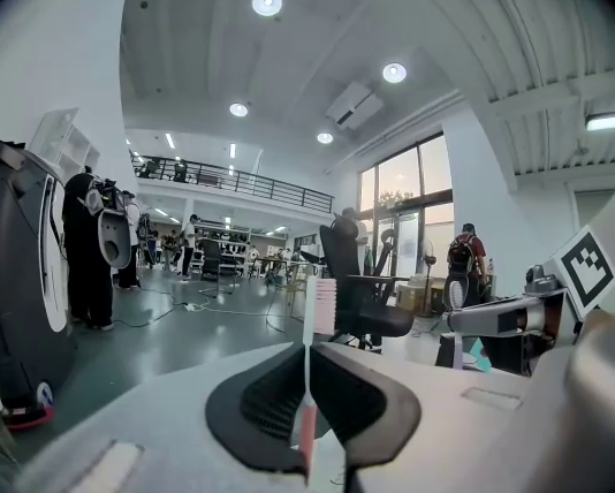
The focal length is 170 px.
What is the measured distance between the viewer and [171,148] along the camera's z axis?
5030 millimetres

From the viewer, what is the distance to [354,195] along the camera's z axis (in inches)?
233.87

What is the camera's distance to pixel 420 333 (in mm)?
1831

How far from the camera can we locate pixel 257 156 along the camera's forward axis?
19.764 feet

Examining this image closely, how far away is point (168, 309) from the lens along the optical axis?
1653mm

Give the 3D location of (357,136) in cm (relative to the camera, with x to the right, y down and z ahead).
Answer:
(169.7, -374.5, 532.4)

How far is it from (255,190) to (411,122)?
4.989m

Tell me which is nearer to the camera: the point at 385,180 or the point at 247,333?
the point at 247,333

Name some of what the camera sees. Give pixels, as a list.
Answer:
- pink toothbrush (306, 431)

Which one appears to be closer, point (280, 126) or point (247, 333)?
point (247, 333)

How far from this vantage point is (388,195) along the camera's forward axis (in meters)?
4.892

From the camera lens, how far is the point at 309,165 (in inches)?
254.95

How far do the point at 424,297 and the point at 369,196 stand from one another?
3816mm

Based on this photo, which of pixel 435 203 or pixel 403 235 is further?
pixel 403 235

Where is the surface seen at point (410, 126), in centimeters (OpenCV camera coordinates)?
(270.3, -320.1, 374.9)

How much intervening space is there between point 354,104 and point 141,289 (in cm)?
623.0

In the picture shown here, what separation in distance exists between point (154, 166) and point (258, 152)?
11.711 feet

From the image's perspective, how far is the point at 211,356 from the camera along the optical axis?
101.1 cm
